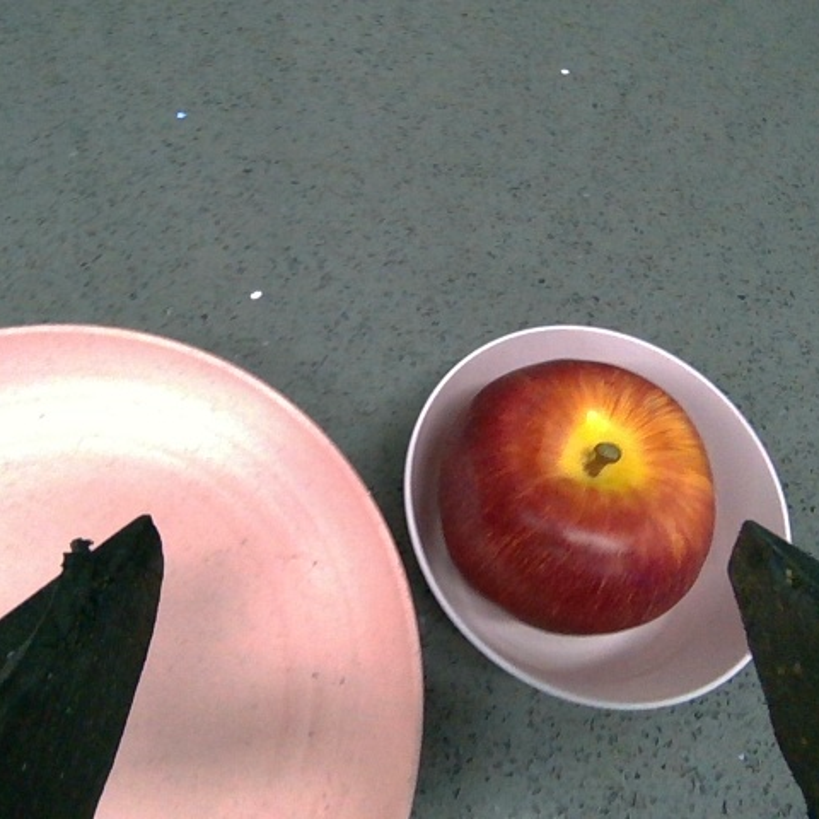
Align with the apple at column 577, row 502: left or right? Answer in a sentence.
The apple at column 577, row 502 lies to the gripper's right.
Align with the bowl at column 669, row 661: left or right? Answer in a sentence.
The bowl at column 669, row 661 lies to the gripper's right.
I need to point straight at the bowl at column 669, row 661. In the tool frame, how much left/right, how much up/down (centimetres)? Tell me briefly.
Move the gripper 7.5 cm right and 9.2 cm down.
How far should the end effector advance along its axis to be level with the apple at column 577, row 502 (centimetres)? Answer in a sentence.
The approach depth from the fingertips to the apple at column 577, row 502 is about 6.0 cm.
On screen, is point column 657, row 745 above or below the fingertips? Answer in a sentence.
In the photo, point column 657, row 745 is below the fingertips.
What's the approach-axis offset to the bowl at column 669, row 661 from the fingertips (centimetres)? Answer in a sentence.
The axial distance from the jaws to the bowl at column 669, row 661 is 5.6 cm.
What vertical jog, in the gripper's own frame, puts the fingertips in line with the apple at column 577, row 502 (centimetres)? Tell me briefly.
Move the gripper 3.8 cm down.
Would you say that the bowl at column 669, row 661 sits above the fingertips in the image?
No.
